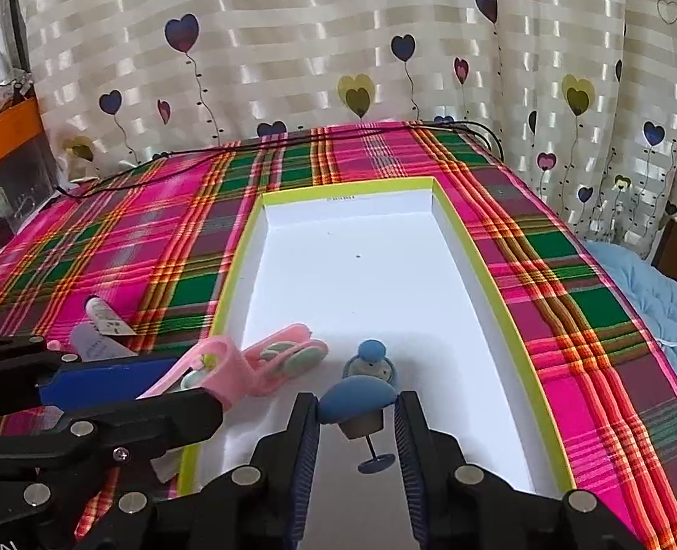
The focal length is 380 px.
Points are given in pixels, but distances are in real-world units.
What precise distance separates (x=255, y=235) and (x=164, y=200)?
0.749ft

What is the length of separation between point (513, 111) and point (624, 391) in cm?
54.6

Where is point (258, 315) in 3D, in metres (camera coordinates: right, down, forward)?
(-0.053, 0.026, 0.243)

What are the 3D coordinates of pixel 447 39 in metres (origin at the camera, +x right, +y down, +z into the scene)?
(0.175, -0.398, 0.524)

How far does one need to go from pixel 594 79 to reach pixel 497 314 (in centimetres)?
60.7

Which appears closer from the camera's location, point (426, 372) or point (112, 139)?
point (426, 372)

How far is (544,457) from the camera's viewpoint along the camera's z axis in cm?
12.7

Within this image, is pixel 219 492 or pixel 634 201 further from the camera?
pixel 634 201

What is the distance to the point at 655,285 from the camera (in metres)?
0.57

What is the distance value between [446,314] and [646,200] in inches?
28.95

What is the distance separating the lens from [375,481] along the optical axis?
0.15 meters

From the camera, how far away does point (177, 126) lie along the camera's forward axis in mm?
593

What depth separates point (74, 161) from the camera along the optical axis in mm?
566

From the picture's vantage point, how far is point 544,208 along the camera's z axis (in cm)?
32.0

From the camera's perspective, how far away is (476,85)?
0.58 meters

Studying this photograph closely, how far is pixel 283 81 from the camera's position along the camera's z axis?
21.52 inches

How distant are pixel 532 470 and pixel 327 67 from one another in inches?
23.19

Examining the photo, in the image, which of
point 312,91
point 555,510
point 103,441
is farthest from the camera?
point 312,91

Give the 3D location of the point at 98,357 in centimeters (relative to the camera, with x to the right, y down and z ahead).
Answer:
(-16.2, 5.2, 21.2)

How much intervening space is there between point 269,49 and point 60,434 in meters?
0.59

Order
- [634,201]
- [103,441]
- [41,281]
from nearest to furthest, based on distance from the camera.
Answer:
[103,441] → [41,281] → [634,201]

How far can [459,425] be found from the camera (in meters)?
0.17
